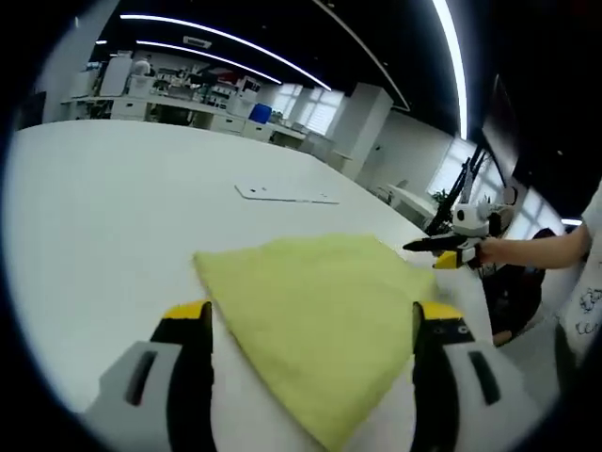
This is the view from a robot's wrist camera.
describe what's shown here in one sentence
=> A gripper's two jaws reach toward a yellow-green cloth on a white table in a lab-like room, with a person's arm and another gripper-like device at the right.
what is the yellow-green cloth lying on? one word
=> table
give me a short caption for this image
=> Gripper over a yellow-green cloth
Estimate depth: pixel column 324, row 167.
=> It's 98.4 centimeters away.
